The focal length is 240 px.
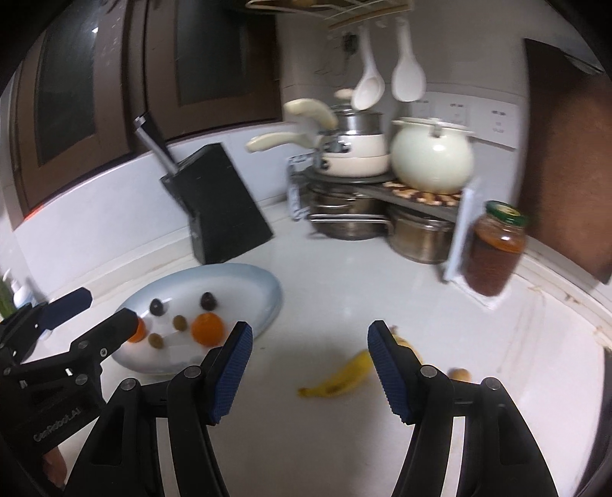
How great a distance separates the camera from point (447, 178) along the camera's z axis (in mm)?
321

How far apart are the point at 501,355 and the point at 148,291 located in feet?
1.92

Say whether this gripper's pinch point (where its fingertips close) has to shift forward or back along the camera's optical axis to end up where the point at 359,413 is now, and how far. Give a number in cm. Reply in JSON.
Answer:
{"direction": "forward", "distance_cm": 7.5}

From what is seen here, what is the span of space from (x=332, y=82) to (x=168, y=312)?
2.032 feet

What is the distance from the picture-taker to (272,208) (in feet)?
1.96

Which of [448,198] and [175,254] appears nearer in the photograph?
[448,198]

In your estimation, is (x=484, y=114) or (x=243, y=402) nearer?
(x=243, y=402)

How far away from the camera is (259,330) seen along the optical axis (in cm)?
28.6

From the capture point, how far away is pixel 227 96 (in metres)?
0.45

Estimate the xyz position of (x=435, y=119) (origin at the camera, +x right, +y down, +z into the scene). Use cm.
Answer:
(21.8, -24.8, 31.2)

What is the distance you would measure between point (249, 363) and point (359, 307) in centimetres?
17.4

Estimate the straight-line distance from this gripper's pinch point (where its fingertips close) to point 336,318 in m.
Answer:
0.20

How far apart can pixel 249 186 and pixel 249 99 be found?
0.24 metres

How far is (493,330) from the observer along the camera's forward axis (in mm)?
261

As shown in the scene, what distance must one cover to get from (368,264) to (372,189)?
0.14 meters

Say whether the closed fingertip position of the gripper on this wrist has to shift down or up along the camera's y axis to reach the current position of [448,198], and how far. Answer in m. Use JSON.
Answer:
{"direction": "up", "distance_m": 0.144}

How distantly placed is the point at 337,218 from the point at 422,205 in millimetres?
164

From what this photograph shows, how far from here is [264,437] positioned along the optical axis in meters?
0.19

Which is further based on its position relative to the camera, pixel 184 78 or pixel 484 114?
pixel 184 78

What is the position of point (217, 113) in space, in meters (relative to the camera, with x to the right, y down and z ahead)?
(-0.223, -0.364, 0.460)

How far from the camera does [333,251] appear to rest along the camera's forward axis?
468mm

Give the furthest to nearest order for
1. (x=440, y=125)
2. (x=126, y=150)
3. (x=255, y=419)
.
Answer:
(x=126, y=150) → (x=440, y=125) → (x=255, y=419)

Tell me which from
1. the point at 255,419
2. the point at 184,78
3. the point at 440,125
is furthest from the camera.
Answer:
the point at 184,78

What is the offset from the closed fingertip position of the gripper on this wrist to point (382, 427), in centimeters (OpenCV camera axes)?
(7.2, 13.0, 5.8)

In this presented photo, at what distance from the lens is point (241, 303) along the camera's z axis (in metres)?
0.35

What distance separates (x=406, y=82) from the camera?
31.0 cm

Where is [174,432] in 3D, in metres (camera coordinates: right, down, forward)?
(-0.038, 0.048, 0.046)
